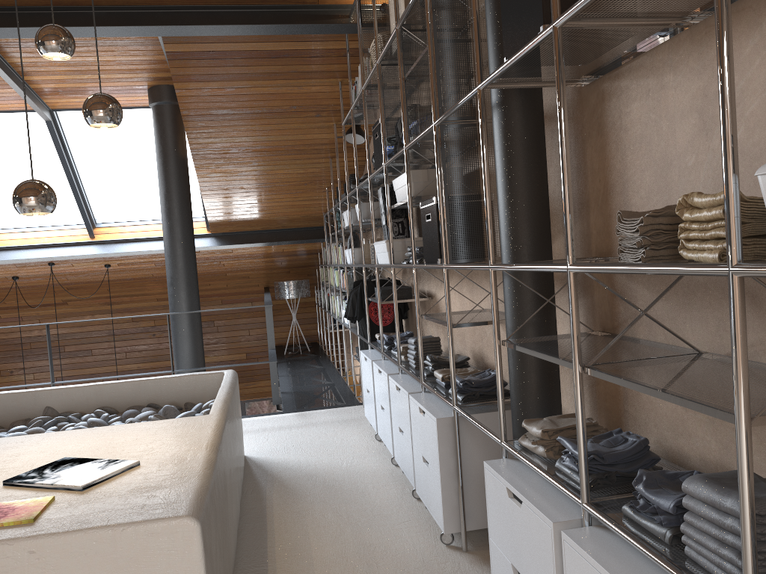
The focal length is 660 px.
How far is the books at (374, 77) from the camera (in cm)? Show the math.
Endpoints: (375, 63), (369, 96)
Physical size ≈ 22.5 cm
Apparent size = √((375 - 369)² + (96 - 63)²) = 34 px
Distance = focal length · physical size / apparent size = 660 · 22.5 / 34 = 436.8 cm
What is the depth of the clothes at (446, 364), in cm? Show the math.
Endpoints: (424, 364), (468, 362)
Physical size ≈ 22.6 cm
Apparent size = √((468 - 424)² + (364 - 362)²) = 44 px
Distance = focal length · physical size / apparent size = 660 · 22.6 / 44 = 339.0 cm
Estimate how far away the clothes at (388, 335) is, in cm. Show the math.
Endpoints: (375, 336), (405, 333)
Physical size ≈ 22.0 cm
Apparent size = √((405 - 375)² + (336 - 333)²) = 30 px
Distance = focal length · physical size / apparent size = 660 · 22.0 / 30 = 484.0 cm
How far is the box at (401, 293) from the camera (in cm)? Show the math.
Endpoints: (380, 292), (412, 292)
Physical size ≈ 22.2 cm
Apparent size = 412 - 380 = 32 px
Distance = focal length · physical size / apparent size = 660 · 22.2 / 32 = 457.9 cm
